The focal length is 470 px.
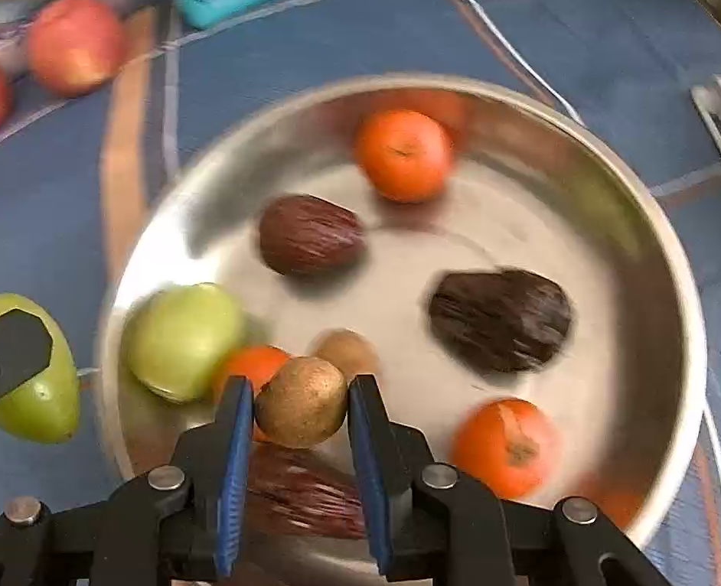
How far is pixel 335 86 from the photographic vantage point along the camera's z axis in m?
0.202

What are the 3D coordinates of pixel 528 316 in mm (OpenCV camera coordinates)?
(57, 8, 152)

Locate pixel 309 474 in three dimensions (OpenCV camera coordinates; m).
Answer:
(-0.016, 0.063, 0.154)

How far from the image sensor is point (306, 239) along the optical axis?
0.185 m

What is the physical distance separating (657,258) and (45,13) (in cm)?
39.9

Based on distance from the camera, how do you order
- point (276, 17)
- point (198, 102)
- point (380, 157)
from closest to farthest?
point (380, 157) < point (198, 102) < point (276, 17)

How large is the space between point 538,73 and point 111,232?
0.826 feet

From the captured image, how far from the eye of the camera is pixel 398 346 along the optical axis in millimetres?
190

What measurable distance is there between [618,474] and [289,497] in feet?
0.389

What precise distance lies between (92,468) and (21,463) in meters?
0.053

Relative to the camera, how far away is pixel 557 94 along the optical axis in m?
0.218

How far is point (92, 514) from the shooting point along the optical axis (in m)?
0.067

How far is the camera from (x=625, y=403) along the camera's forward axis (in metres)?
0.158

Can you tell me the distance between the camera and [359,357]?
0.173 m

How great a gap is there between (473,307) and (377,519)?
0.341 ft

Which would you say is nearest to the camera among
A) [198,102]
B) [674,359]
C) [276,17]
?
[674,359]

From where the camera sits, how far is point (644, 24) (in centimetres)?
23.2

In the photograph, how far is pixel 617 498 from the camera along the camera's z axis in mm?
137

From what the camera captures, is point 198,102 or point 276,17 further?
point 276,17

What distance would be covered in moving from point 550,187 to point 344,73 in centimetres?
12.9

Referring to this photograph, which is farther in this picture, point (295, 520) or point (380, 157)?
point (380, 157)

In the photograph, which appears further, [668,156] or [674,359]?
[668,156]

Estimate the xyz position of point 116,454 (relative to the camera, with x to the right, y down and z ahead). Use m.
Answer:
(-0.091, 0.064, 0.155)
